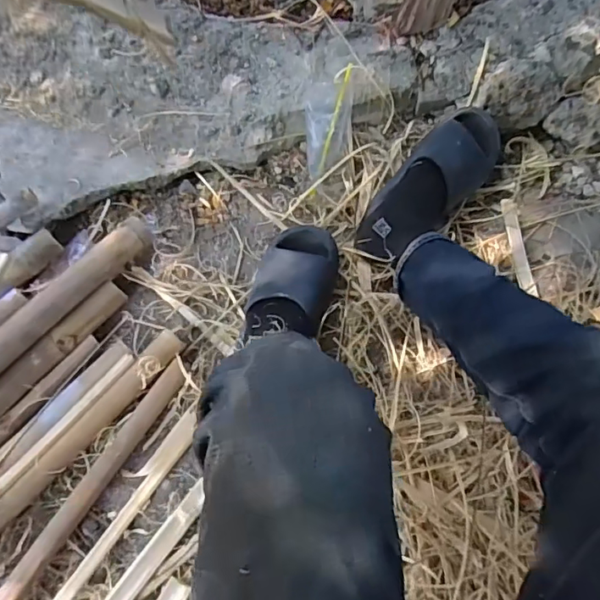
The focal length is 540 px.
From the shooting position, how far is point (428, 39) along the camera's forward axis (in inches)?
37.79

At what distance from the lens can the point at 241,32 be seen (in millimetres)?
1005

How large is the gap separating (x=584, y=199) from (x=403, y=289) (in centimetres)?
38.6

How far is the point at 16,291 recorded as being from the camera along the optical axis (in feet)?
2.866

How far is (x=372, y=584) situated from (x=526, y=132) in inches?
34.66

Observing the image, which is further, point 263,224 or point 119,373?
point 263,224

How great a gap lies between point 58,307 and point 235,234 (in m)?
0.306

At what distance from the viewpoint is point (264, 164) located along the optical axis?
965mm

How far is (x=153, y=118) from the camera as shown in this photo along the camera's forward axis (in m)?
0.980

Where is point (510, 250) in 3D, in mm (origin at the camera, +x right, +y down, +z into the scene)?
(336, -79, 859)

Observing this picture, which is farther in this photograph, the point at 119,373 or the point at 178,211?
the point at 178,211

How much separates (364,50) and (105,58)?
1.610 ft

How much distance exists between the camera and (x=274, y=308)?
0.794m

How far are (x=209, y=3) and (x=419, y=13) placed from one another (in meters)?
0.546

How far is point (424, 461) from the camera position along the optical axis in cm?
74.7

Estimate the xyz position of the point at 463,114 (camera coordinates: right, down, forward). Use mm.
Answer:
(268, -303, 881)

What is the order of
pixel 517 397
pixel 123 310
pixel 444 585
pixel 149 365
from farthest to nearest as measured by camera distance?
pixel 123 310, pixel 149 365, pixel 444 585, pixel 517 397

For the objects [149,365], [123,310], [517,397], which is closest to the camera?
[517,397]

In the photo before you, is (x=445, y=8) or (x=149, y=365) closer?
(x=149, y=365)

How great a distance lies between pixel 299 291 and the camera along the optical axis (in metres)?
0.800

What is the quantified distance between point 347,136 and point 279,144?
0.405ft

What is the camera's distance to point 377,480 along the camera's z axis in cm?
29.3

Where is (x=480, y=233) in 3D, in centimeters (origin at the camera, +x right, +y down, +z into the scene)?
(30.2, -11.1, 89.9)
